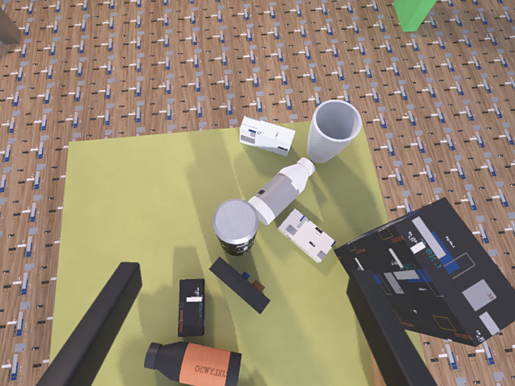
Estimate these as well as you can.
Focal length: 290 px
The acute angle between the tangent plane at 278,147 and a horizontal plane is 90 degrees.
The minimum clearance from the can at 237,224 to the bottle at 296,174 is 0.019 m.
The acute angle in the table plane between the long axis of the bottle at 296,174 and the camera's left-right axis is 45 degrees.
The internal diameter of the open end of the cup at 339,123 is 0.061 m.
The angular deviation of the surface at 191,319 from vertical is 90 degrees.
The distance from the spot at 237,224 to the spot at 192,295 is 0.148 m.
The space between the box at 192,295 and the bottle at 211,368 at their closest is 0.005 m.
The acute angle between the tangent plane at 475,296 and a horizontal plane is 0 degrees.
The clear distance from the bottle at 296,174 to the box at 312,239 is 0.011 m.
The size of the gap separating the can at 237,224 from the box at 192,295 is 0.050 m.
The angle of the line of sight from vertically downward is 18 degrees.
